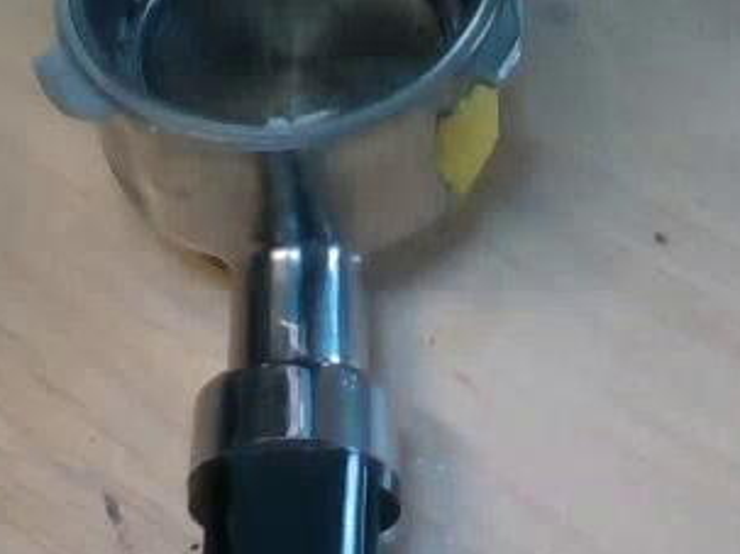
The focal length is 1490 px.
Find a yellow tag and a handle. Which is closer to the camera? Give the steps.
Yellow tag: pixel (467, 135), depth ≈ 19.7 cm
Handle: pixel (294, 513), depth ≈ 17.2 cm
Depths: 17.2 < 19.7
Answer: handle
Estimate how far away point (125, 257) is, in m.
0.217
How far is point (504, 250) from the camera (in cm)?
21.7
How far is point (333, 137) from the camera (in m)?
0.181
